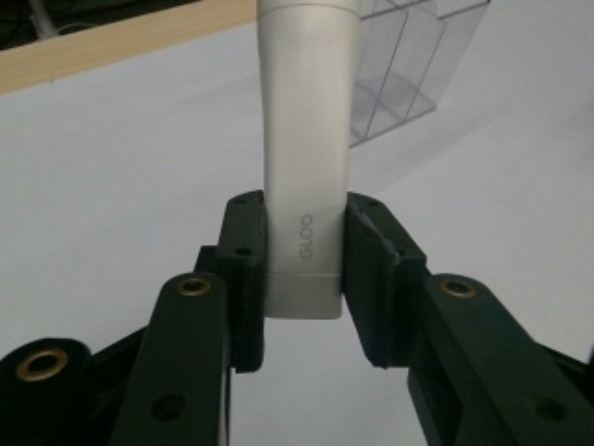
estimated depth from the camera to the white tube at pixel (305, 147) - 8.6 cm
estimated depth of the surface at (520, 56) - 40.4 cm
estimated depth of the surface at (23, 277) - 20.6 cm
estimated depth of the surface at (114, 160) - 26.2 cm
